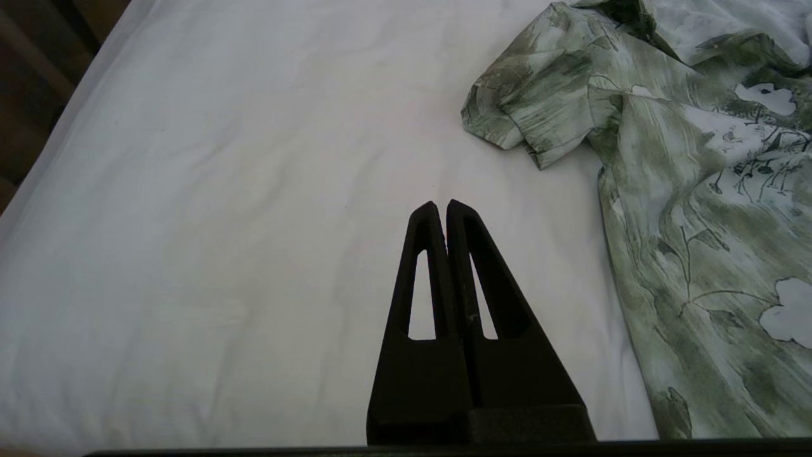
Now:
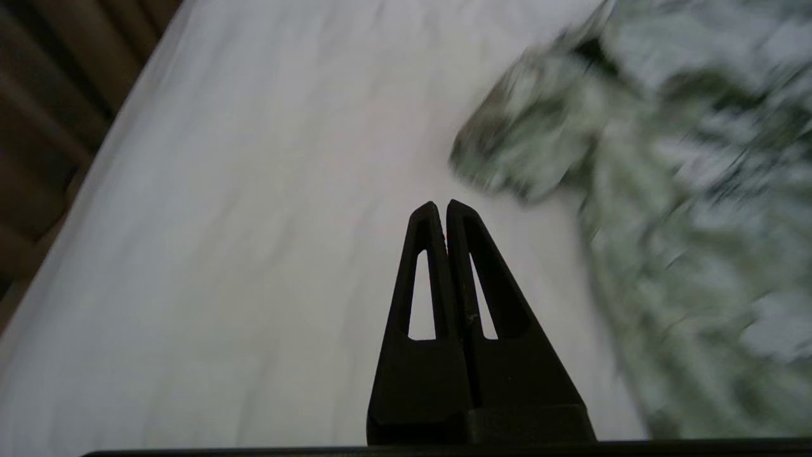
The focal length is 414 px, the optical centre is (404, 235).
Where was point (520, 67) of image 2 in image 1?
[547, 16]
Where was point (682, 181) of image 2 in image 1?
[714, 150]
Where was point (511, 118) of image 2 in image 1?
[533, 72]
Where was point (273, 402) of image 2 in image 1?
[258, 354]
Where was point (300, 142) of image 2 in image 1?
[301, 82]
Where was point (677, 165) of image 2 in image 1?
[709, 134]
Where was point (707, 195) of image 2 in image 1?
[737, 169]
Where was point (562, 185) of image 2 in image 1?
[582, 147]
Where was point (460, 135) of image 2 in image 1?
[476, 87]
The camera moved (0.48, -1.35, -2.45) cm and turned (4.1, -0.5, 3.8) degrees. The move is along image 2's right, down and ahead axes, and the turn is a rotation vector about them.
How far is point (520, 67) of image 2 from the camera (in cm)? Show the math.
Same point in image 1: (547, 16)
Lens distortion: small
Corrected for the turn = (547, 16) rotated by (-4.1, 0.5, -3.8) degrees = (533, 43)
Disparity in y = 43 - 67 = -24 px
Pixels from centre = 43 - 235 = -192 px
Depth = (focal length * move down - pixels from centre * move ahead) / disparity = (414 * (-1.35) - (-192) * (-2.45)) / (-24) = (-558.9 - 470.4) / (-24) = -1029.3 / (-24) = 42.9 cm
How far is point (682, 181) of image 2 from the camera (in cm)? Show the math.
Same point in image 1: (714, 150)
Lens distortion: small
Corrected for the turn = (714, 150) rotated by (-4.1, 0.5, -3.8) degrees = (710, 160)
Disparity in x = 710 - 682 = 28 px
Pixels from centre = 710 - 404 = 306 px
Depth = (focal length * move right - pixels from centre * move ahead) / disparity = (414 * 0.48 - 306 * (-2.45)) / 28 = (198.72 - (-749.7)) / 28 = 948.42 / 28 = 33.9 cm
